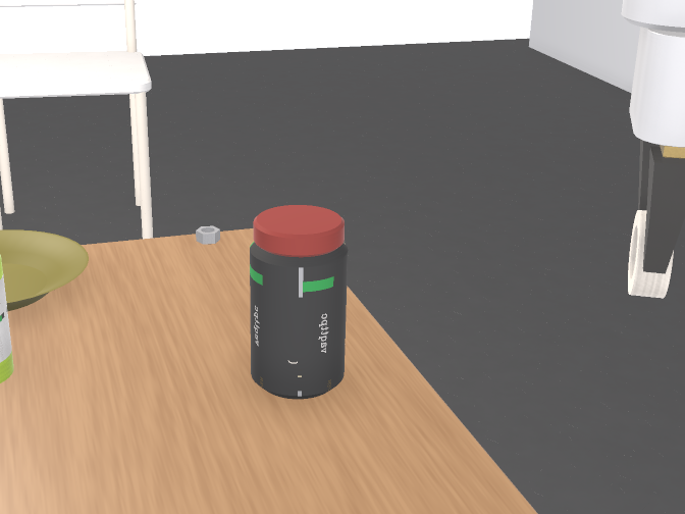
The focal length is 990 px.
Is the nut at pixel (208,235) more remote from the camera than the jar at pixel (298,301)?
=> Yes.
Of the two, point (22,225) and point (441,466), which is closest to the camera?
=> Point (441,466).
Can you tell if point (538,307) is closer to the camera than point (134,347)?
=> No.
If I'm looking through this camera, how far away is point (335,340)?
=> 640 mm.
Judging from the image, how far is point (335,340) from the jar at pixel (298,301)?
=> 43 mm.
